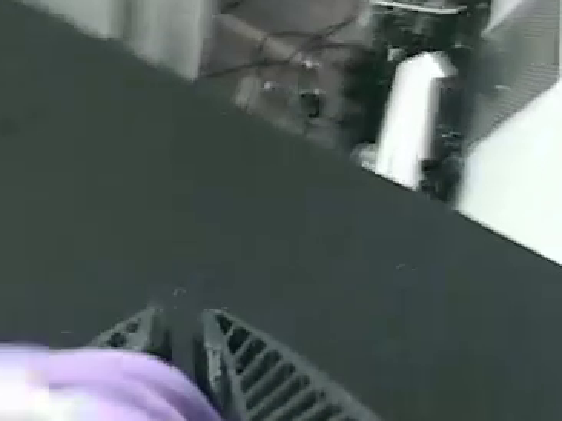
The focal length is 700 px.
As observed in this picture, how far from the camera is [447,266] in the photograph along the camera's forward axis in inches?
15.51

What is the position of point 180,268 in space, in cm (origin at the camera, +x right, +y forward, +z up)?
(-4.9, 33.7, -2.8)

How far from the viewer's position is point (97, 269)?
1.056 feet

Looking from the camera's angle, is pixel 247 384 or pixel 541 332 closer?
pixel 247 384

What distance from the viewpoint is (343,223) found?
383 mm

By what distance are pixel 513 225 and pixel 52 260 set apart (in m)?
0.69

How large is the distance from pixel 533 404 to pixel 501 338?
3.7cm

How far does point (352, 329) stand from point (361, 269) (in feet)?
0.11

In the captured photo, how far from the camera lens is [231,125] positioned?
386 mm

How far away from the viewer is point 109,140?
35.4cm

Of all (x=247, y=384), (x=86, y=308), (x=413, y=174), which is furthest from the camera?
(x=413, y=174)

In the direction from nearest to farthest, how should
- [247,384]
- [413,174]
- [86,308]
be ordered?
[247,384] < [86,308] < [413,174]

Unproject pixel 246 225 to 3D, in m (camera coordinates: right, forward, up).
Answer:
(-0.018, 0.361, -0.008)

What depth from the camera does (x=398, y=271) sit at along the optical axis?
381 mm

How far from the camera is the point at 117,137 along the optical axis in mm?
357

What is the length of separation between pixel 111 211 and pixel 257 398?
241 mm

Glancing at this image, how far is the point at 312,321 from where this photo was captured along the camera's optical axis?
0.35 m

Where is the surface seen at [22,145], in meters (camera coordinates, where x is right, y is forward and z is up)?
(-0.127, 0.336, 0.032)

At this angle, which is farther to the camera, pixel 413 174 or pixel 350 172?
pixel 413 174

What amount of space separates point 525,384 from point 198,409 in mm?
305

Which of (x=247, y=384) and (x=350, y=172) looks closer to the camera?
(x=247, y=384)

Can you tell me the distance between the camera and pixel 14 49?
1.171ft

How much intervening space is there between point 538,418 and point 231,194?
198 millimetres
